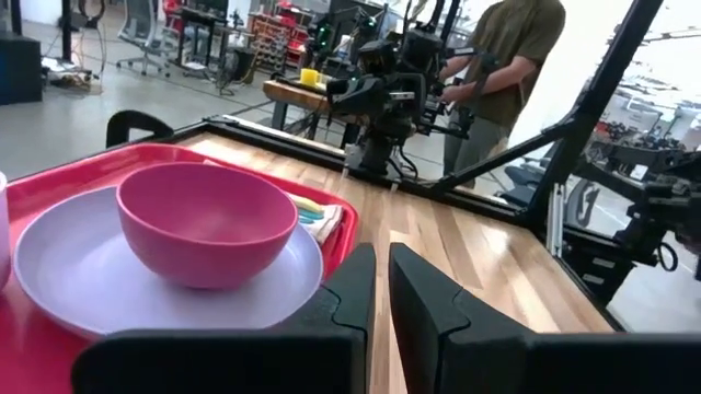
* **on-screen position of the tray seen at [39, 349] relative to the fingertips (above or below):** below
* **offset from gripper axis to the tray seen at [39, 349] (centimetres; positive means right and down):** -22, 12
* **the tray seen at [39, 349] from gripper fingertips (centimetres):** 27
